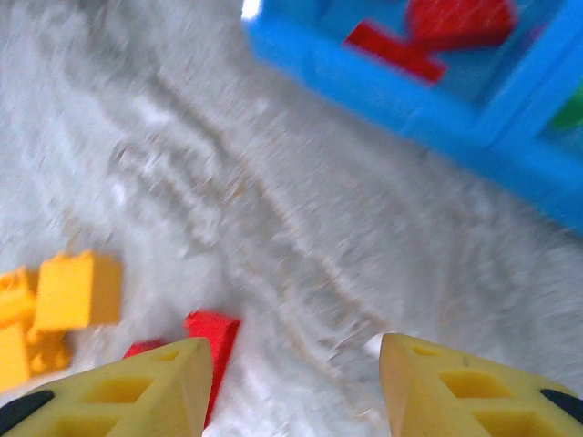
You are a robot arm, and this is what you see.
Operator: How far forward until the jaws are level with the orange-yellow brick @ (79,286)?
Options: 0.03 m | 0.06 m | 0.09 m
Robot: 0.09 m
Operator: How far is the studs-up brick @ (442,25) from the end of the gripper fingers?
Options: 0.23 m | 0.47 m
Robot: 0.23 m
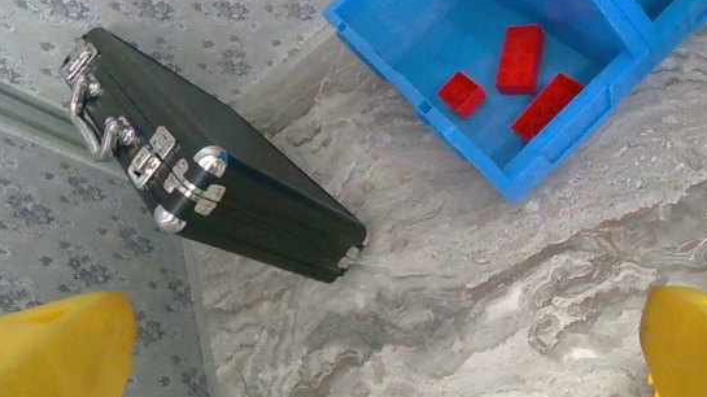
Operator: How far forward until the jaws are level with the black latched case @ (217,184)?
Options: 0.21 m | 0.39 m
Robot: 0.21 m
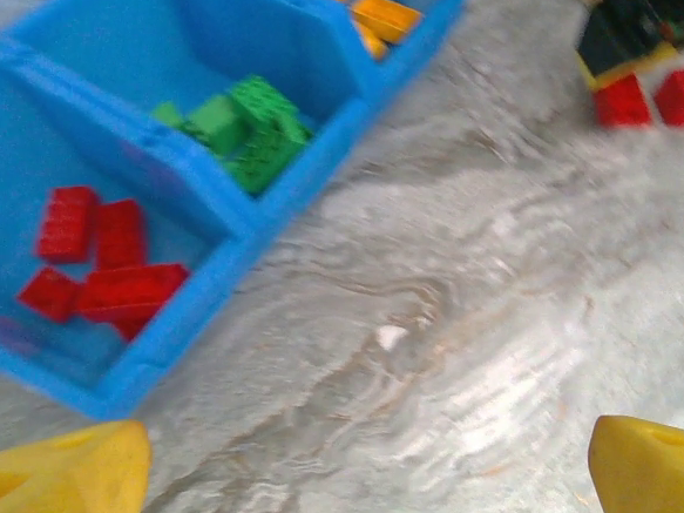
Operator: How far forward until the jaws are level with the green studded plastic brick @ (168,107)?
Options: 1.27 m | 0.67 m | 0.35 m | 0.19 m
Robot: 0.35 m
